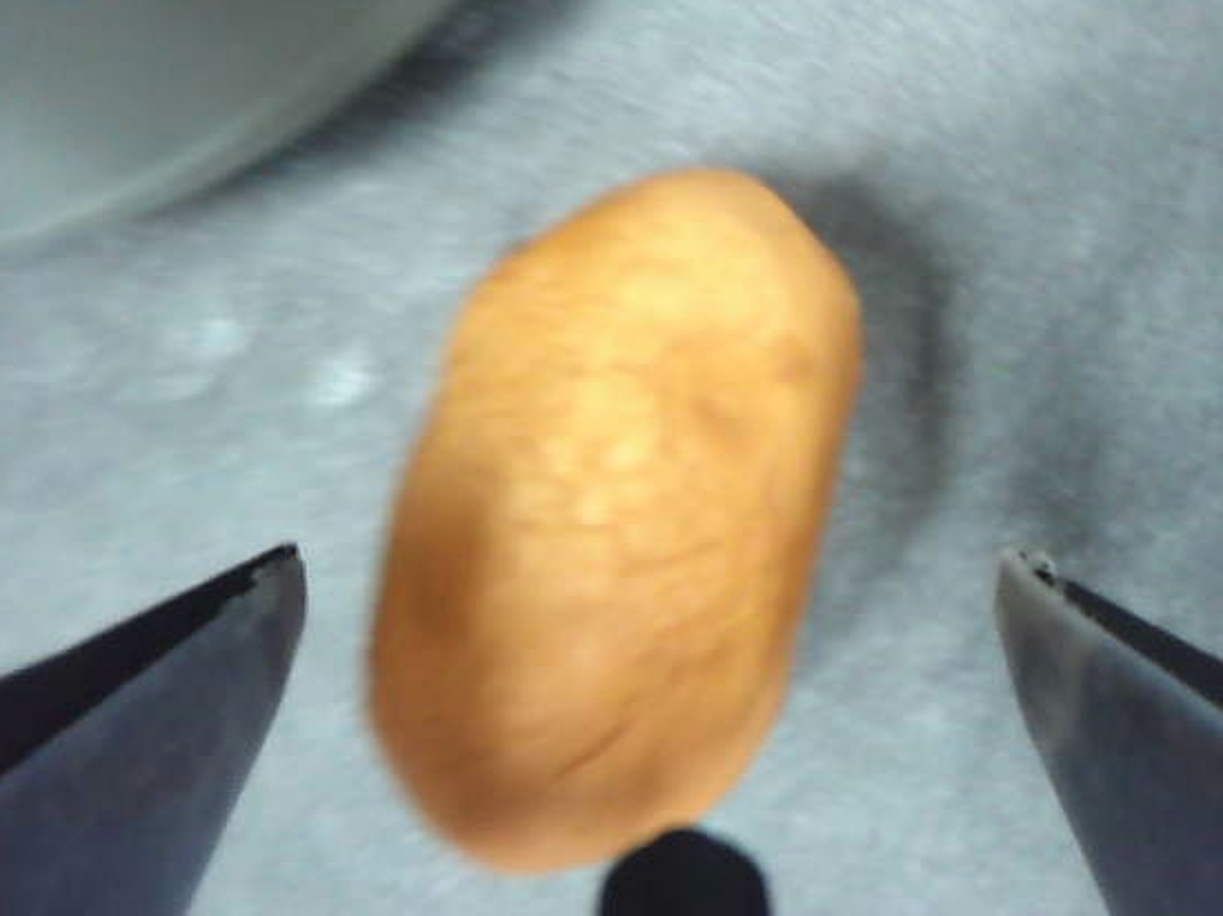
Operator: Determine whether the potato seen at (621,503) is narrower than 130 mm. Return a boolean.
Robot: true
Operator: Compute the real length of the potato seen at (621,503). No need to be exact. Reply in plain English.
Robot: The physical length of the potato seen at (621,503) comes to roughly 87 mm.
